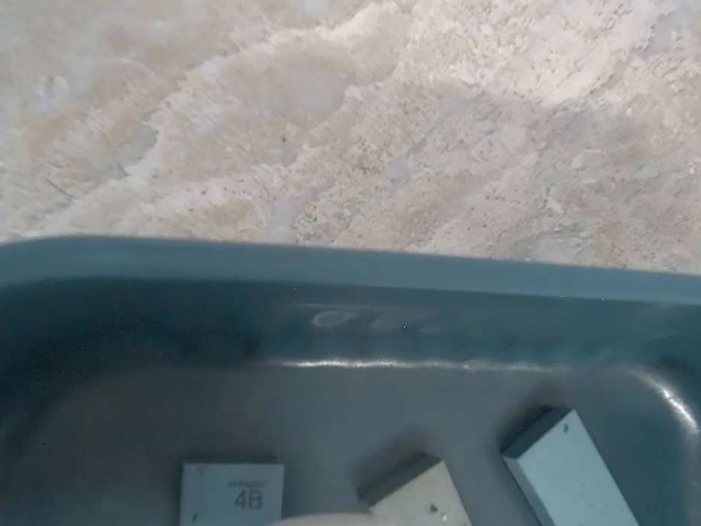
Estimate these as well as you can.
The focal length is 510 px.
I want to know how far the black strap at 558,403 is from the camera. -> I don't see a black strap.
Can the camera see the dark teal-blue plastic storage box right now? -> Yes
